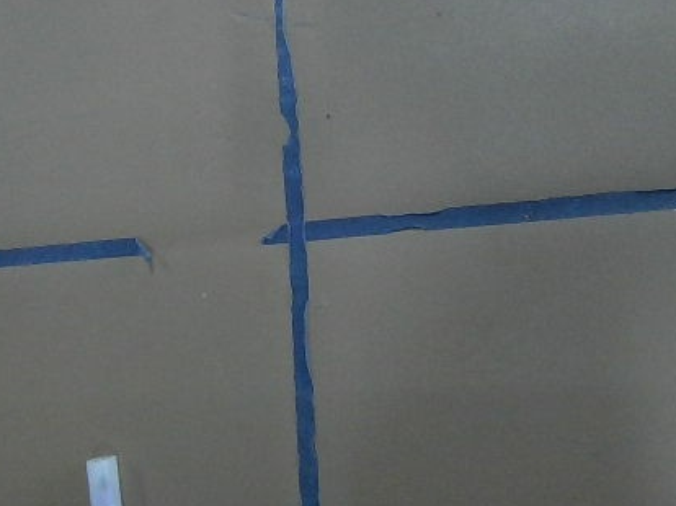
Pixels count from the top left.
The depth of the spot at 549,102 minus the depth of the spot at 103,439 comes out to -5.7 cm.
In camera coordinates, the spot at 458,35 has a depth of 36.4 cm.
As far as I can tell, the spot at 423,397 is 36.5 cm from the camera.
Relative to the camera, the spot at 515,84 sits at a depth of 35.7 cm.
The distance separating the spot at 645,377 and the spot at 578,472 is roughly 5.2 cm.
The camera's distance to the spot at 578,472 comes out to 34.6 cm.
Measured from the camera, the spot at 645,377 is 34.0 cm away.
